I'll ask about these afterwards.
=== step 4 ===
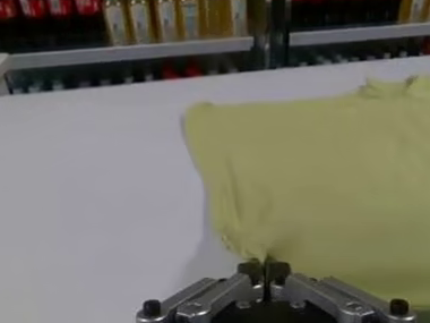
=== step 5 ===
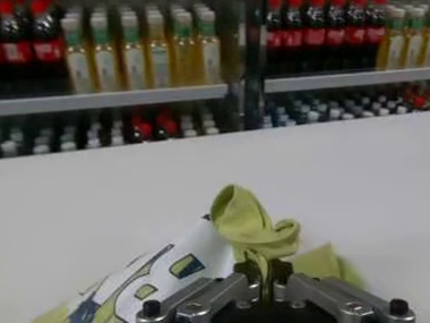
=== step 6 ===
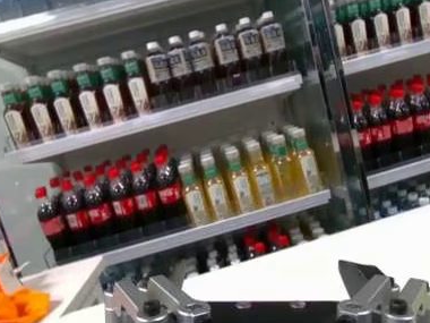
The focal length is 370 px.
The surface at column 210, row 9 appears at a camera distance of 1302 mm.
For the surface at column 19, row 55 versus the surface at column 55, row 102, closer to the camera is the surface at column 55, row 102.
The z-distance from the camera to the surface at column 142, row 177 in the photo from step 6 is 1123 mm.
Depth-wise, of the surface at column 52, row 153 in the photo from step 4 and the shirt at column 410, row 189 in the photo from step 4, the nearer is the shirt at column 410, row 189 in the photo from step 4.
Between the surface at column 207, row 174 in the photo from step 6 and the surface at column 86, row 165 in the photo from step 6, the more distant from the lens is the surface at column 86, row 165 in the photo from step 6.
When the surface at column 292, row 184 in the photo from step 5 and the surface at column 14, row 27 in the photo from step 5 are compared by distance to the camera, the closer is the surface at column 292, row 184 in the photo from step 5.
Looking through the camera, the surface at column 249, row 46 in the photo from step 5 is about 1003 mm away.
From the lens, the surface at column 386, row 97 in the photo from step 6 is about 1165 mm away.
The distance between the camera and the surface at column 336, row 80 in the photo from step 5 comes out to 1186 mm.
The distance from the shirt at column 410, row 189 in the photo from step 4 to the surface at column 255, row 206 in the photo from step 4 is 172 mm.
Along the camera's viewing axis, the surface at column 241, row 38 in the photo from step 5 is 989 mm out.
